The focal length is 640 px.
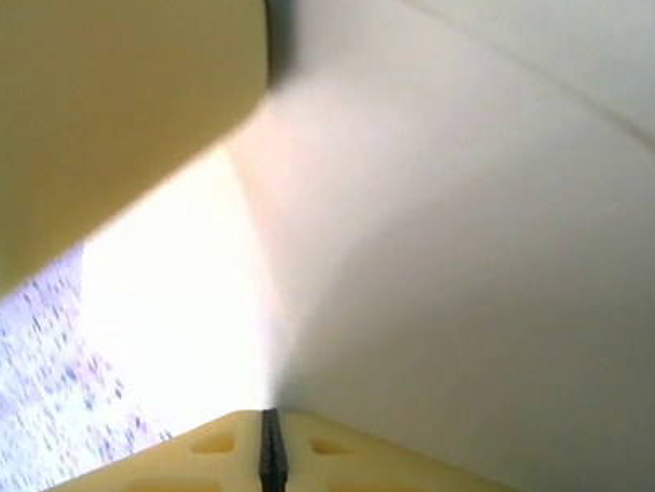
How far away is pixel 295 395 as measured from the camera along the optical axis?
0.297 ft

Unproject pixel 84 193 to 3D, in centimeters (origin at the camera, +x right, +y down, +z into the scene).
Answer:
(-2.1, -0.5, 5.4)

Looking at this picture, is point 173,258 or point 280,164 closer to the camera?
point 280,164

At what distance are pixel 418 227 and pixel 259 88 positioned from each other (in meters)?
0.022

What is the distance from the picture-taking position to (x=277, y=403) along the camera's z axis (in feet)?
0.307

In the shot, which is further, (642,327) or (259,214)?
(259,214)

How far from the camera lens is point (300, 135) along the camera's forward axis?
0.072m

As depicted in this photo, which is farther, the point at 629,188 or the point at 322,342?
the point at 322,342

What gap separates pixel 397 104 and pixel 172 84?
0.87 inches

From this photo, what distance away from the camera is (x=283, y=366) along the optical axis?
90mm

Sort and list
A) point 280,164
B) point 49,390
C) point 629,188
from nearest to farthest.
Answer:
point 629,188 → point 280,164 → point 49,390

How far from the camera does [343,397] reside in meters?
0.084

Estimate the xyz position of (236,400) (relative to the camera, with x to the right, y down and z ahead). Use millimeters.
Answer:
(-14, 24, 101)

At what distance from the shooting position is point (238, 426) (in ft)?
0.274

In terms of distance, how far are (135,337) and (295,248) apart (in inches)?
1.98

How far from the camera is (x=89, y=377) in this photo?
13.6 centimetres

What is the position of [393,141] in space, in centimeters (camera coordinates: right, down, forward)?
(0.7, -1.1, 6.5)

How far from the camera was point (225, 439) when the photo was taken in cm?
8.1

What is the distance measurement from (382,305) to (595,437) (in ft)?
0.081

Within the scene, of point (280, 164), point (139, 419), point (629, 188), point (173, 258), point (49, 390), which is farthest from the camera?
point (49, 390)

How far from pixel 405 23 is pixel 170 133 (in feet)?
0.080

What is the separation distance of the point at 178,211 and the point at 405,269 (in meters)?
0.039

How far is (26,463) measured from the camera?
18.9cm
